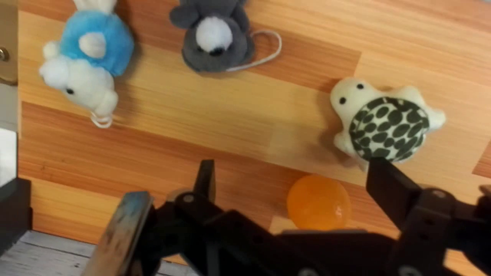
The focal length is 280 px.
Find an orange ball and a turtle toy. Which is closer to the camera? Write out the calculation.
Orange ball: at (317, 200), depth ≈ 19.8 cm
Turtle toy: at (389, 119), depth ≈ 17.1 cm
Compare the depths: 17.1 < 19.8
Answer: turtle toy
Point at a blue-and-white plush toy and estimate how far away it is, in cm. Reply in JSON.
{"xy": [87, 58], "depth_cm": 16.4}
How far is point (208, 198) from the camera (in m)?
0.126
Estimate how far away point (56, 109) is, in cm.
21.1
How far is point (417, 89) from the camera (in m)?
0.196
